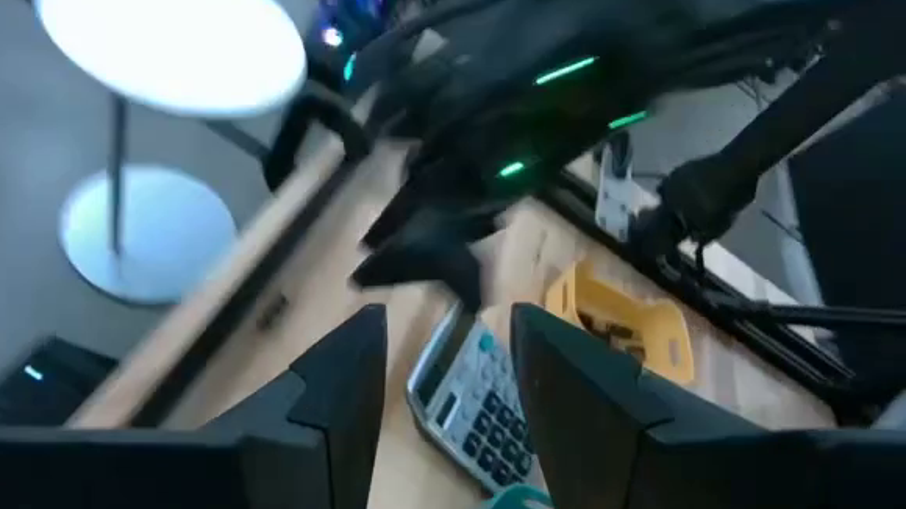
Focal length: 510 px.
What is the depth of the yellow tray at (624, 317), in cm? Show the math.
Real size ≈ 16.6 cm
Opposite edges: (560, 276), (692, 354)
Size in pixels = √((692 − 560)² + (354 − 276)²) = 153 px
Distance from the camera = focal length × real size ÷ size in pixels = 510 × 16.6 ÷ 153 = 55.3 cm
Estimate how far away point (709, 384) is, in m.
0.614
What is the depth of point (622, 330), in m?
0.578
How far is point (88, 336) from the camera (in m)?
1.112
